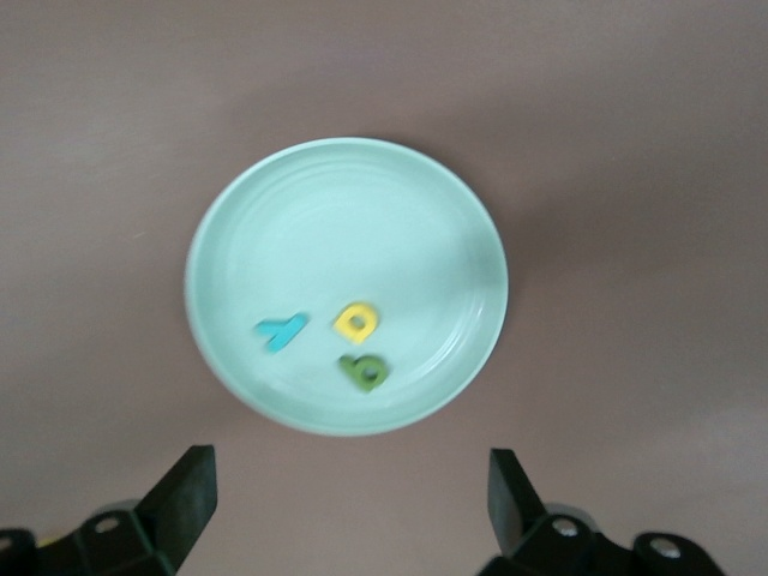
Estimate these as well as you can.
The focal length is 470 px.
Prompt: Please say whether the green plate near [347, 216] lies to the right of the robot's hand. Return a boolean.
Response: False

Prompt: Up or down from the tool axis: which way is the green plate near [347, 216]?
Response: Move up.

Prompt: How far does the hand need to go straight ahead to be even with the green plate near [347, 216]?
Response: Around 13.9 cm forward.

